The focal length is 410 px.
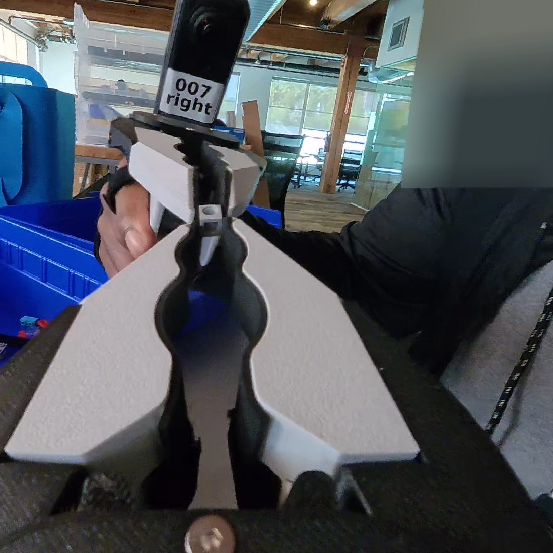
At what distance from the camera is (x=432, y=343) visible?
0.433 metres

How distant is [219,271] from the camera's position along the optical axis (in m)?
0.325

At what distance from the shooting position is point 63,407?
0.066 metres

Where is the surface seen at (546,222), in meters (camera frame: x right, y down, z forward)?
(0.182, -0.038, 0.320)

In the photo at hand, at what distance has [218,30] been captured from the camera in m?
0.241

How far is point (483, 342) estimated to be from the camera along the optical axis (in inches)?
14.76

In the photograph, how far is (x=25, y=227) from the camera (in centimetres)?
40.7

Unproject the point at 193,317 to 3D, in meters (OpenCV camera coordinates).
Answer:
(-0.098, 0.046, 0.450)

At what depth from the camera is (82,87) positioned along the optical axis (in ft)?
4.954

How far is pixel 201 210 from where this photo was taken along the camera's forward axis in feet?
0.483

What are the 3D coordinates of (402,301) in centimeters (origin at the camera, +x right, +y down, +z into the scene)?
(12.2, 2.5, 44.7)

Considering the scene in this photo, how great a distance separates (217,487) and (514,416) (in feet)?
0.730

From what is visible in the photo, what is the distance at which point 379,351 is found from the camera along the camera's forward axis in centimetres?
8.7
